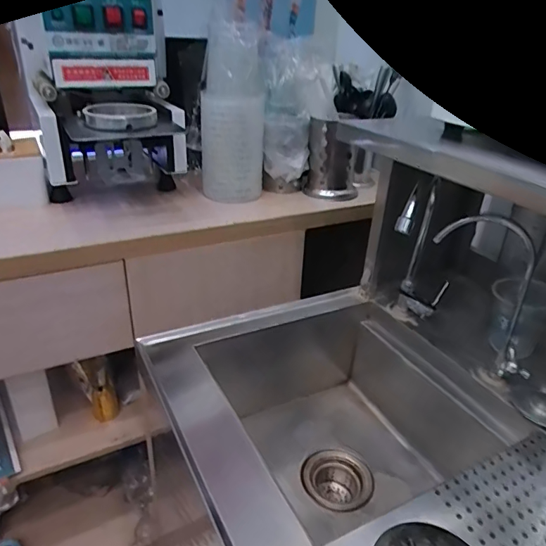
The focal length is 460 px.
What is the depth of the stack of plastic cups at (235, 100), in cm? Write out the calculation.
Opposite edges: (232, 20), (232, 202)
Real size ≈ 34.9 cm
Size in the image = 202 - 20 = 182 px
Distance = focal length × real size / size in the image = 460 × 34.9 / 182 = 88.2 cm
